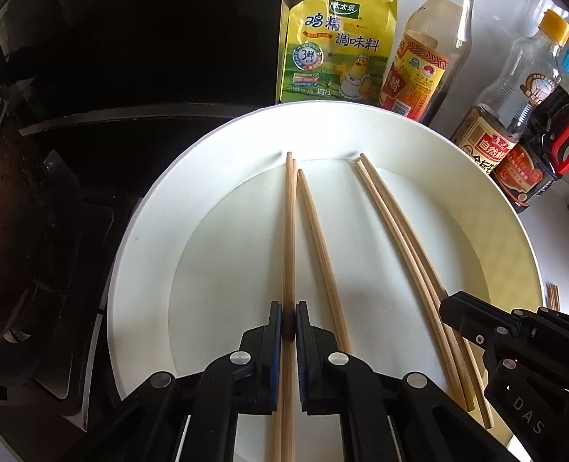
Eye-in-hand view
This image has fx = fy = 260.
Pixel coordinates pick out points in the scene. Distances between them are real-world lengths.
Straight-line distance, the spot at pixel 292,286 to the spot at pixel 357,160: thirteen centimetres.
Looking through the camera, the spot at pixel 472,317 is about eleven centimetres away.
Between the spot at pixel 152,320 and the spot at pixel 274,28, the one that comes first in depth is the spot at pixel 152,320.
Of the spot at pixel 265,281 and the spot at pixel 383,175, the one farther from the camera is the spot at pixel 383,175.
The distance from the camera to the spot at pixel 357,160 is twenty-two centimetres.
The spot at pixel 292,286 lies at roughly sixteen centimetres from the camera.
